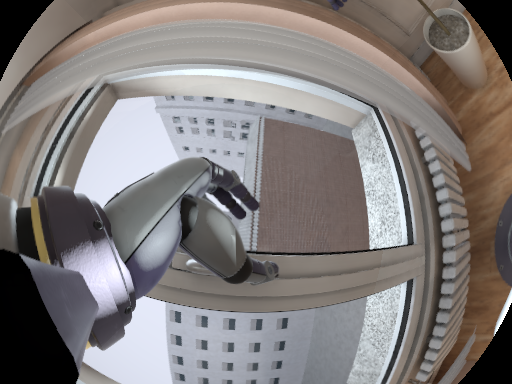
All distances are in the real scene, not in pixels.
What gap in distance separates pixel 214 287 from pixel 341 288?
0.798 ft

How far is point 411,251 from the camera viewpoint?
0.334 meters

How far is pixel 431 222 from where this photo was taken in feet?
1.218

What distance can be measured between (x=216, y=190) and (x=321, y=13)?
26.61 inches

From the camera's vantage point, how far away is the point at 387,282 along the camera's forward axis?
0.960 feet

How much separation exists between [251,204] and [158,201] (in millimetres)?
141

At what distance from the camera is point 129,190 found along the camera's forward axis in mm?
61

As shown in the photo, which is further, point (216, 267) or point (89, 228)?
point (216, 267)

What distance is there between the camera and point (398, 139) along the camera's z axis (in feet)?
1.616

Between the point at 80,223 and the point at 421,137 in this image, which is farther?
the point at 421,137

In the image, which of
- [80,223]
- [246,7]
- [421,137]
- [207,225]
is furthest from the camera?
[421,137]

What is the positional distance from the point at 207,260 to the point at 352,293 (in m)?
0.353

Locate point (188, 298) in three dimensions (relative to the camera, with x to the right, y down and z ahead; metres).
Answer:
(-0.115, 0.181, 0.230)

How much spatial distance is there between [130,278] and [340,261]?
0.352 meters

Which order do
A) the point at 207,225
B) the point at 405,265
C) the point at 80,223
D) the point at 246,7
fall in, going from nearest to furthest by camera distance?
the point at 80,223 → the point at 207,225 → the point at 246,7 → the point at 405,265

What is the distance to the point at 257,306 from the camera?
0.804ft

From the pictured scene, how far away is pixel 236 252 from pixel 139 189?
0.201ft

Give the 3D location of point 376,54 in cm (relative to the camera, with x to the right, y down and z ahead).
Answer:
(37.3, -42.6, 29.7)

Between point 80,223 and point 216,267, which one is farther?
point 216,267

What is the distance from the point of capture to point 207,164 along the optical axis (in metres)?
0.121

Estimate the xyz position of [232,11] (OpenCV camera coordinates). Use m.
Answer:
(-0.061, -0.470, 0.251)

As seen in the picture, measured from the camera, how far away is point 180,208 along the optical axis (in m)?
0.075

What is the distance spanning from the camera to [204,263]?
0.277 feet
